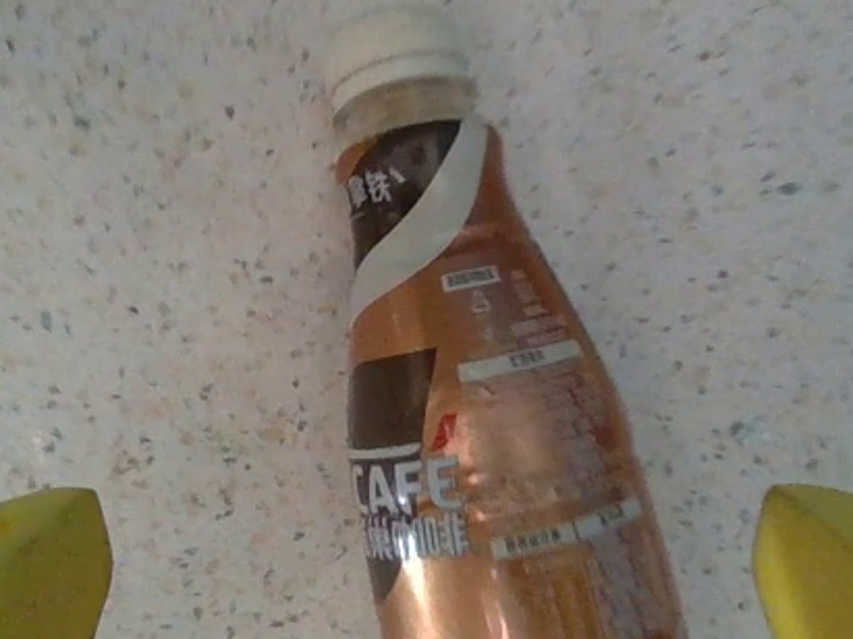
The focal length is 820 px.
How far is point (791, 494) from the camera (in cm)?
8.6
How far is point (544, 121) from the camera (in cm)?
20.7
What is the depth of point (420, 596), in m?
0.15
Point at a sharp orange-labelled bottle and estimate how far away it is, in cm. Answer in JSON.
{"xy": [509, 534], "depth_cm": 14.2}
